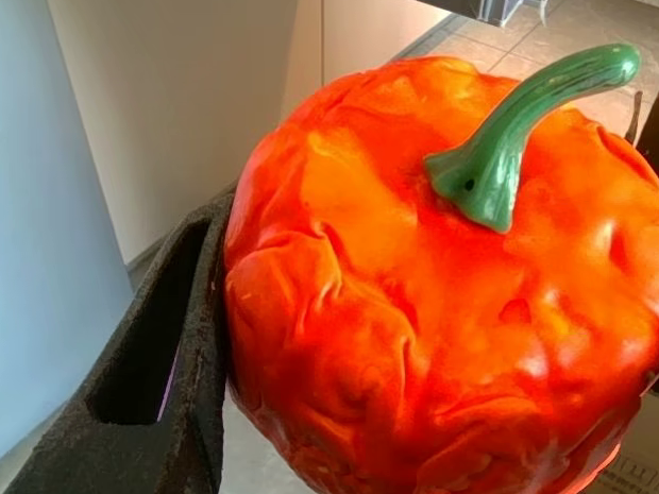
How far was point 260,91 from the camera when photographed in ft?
4.261

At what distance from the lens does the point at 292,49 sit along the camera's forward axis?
4.354 feet

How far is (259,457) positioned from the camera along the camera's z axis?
1.083 meters

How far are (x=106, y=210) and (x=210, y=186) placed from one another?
1.013ft

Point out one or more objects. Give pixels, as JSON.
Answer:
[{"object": "orange-red pepper", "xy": [453, 302]}]

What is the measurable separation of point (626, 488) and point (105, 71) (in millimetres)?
951

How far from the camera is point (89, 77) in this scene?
3.096ft

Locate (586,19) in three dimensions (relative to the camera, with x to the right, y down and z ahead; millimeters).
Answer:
(833, -741, 2137)

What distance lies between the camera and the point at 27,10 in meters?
0.779

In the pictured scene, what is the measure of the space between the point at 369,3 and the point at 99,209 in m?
0.812

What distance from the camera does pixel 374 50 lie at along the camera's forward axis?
1.607 meters

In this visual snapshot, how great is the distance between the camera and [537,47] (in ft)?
6.532

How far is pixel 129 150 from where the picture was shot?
3.533ft

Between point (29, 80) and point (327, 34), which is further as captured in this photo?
point (327, 34)

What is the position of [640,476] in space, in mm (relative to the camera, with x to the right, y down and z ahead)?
(435, 323, 919)

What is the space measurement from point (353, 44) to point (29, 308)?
35.21 inches

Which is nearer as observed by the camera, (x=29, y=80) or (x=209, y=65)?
(x=29, y=80)
